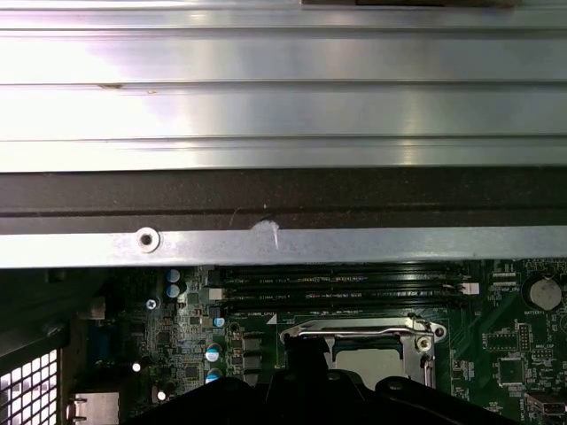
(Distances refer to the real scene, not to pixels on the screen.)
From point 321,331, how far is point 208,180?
0.17 m

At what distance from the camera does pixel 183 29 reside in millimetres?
247

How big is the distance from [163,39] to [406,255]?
0.811 ft

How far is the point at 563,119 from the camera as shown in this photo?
0.25 m

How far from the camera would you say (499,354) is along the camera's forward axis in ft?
0.71

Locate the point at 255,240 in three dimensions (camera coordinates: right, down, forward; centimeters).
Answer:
(-0.5, 0.5, 6.8)

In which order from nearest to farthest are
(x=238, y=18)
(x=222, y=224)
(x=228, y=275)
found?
1. (x=222, y=224)
2. (x=228, y=275)
3. (x=238, y=18)

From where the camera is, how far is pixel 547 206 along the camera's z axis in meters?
0.07

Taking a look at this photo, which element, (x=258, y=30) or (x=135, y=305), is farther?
(x=258, y=30)

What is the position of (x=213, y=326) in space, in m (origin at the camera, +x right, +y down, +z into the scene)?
(-0.043, 0.066, 0.212)

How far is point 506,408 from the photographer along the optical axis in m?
0.21

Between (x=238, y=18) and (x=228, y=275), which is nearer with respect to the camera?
(x=228, y=275)

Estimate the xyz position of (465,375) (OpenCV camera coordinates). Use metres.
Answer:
(0.113, 0.099, 0.215)

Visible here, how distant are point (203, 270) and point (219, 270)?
0.064ft

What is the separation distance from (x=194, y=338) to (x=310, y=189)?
0.17 m

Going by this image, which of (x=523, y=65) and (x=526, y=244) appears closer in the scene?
(x=526, y=244)

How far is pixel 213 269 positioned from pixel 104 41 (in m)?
0.18

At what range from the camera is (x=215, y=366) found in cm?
21.1

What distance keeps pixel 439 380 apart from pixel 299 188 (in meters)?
0.20

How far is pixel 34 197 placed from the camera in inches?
2.63

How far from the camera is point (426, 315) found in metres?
0.22

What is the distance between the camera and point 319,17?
0.25 metres

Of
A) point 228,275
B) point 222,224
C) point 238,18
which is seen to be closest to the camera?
point 222,224
